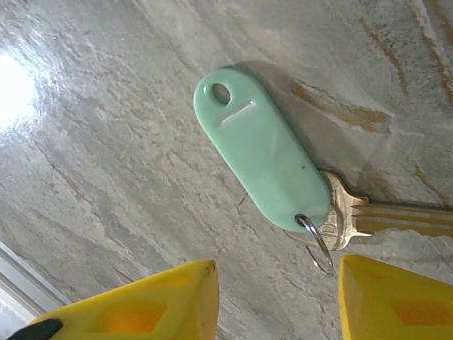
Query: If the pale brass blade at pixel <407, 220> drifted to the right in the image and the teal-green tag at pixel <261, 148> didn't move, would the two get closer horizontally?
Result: no
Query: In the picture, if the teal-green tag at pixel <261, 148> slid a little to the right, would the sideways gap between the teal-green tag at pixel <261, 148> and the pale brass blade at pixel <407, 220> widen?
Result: no
